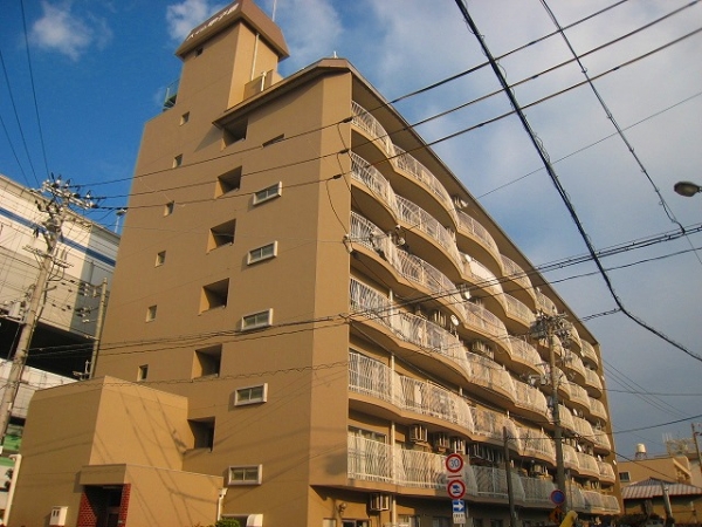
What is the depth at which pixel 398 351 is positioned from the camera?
21141 mm

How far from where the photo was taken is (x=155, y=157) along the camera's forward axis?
28.1m

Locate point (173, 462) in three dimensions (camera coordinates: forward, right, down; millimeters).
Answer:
(19844, -6131, 6860)

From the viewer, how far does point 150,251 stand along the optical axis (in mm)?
25750

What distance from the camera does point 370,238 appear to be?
20.3 metres

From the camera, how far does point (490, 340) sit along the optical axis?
1158 inches

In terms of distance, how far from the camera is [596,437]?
42.5m

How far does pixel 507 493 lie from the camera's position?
79.6ft

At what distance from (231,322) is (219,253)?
3.19 metres

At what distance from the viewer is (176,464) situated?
65.3 ft

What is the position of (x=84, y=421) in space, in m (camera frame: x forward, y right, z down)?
(17.98, -8.34, 4.93)

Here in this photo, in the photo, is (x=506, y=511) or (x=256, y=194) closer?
(x=256, y=194)

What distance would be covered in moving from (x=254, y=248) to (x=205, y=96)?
10324 mm

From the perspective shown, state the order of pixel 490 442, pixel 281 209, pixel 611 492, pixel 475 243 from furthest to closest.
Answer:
pixel 611 492, pixel 475 243, pixel 490 442, pixel 281 209

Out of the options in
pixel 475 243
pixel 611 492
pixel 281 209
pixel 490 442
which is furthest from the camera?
pixel 611 492

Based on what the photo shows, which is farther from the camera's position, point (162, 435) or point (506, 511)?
point (506, 511)

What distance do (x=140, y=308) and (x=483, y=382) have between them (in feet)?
51.3

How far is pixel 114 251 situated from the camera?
113 feet

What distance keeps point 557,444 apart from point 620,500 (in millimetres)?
30329

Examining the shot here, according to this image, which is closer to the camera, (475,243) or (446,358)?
(446,358)

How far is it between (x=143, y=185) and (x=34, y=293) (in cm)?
1185

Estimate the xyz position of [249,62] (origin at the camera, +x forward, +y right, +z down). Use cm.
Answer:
(2769, -488, -968)

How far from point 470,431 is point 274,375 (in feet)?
30.8
